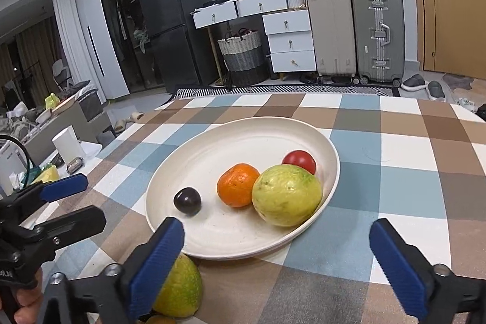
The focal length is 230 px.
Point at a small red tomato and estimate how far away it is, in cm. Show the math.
Position in the image: (298, 158)
Edges: (286, 155), (316, 165)
Apparent span = sqrt((316 - 286)^2 + (165 - 155)^2) = 32 px
Actual span: about 2.9 cm
Distance = focal length * actual span / apparent span = 230 * 2.9 / 32 = 20.8 cm
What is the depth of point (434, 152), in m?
0.23
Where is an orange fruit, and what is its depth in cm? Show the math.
Position in the image: (235, 185)
Edges: (230, 206), (243, 163)
Apparent span = sqrt((243 - 230)^2 + (206 - 163)^2) = 45 px
Actual span: about 3.9 cm
Distance = focal length * actual span / apparent span = 230 * 3.9 / 45 = 19.9 cm
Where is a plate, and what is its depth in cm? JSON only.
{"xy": [220, 233], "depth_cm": 18.9}
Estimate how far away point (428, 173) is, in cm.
20.3
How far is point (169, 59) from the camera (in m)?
1.92
